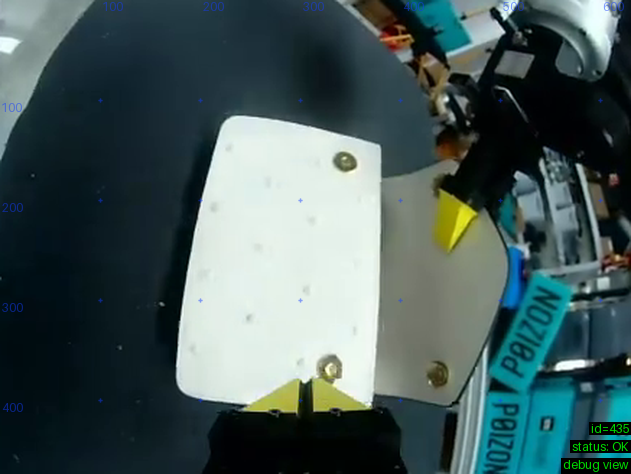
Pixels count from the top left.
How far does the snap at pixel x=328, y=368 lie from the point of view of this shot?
About 18.3 centimetres.
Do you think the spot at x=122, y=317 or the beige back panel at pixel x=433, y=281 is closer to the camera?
The spot at x=122, y=317.
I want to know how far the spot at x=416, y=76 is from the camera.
About 292.3 centimetres.
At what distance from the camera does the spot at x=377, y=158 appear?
About 23.5 centimetres.
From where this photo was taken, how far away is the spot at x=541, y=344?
About 66.0 centimetres.
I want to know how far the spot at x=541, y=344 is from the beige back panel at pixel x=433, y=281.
About 76.6 centimetres.
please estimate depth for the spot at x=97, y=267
About 16.9 centimetres.
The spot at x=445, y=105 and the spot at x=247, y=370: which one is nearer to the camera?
The spot at x=247, y=370.
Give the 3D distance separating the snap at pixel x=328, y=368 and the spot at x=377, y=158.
About 16.2 centimetres.
